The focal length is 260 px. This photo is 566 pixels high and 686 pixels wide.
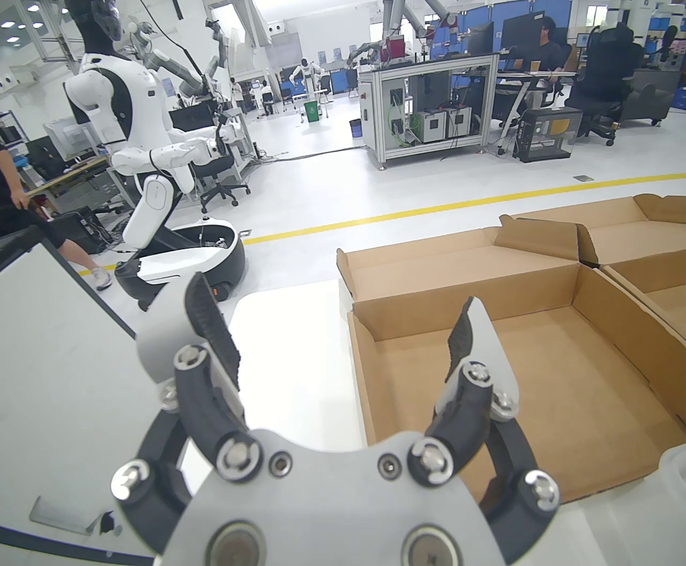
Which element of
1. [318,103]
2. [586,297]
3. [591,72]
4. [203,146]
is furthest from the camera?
[318,103]

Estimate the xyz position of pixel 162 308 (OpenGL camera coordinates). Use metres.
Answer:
(-0.061, -0.008, -0.089)

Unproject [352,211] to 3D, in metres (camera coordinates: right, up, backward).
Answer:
(0.165, 0.646, -2.213)

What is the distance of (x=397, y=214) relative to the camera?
2060 mm

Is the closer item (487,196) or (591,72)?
(487,196)

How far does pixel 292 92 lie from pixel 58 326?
23.412ft

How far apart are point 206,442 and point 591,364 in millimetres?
397

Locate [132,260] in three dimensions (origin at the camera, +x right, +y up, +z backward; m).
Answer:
(-1.196, 0.153, -1.481)

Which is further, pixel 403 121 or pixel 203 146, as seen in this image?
pixel 403 121

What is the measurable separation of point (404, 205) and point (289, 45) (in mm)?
5562

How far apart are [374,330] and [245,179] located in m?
3.619

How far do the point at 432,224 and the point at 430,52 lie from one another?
249.8cm

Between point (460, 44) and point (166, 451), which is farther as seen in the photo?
point (460, 44)

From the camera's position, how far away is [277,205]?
2579mm

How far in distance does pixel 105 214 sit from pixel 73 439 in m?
4.177

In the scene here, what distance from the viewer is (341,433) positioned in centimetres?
28.7

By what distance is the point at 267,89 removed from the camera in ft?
18.442

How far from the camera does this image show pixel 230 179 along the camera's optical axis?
10.090 ft

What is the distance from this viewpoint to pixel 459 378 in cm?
7.9

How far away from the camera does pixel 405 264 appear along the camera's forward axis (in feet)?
1.586

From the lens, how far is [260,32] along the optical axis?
4.843 m

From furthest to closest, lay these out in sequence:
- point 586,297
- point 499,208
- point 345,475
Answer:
point 499,208, point 586,297, point 345,475

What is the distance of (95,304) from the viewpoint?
46.3cm
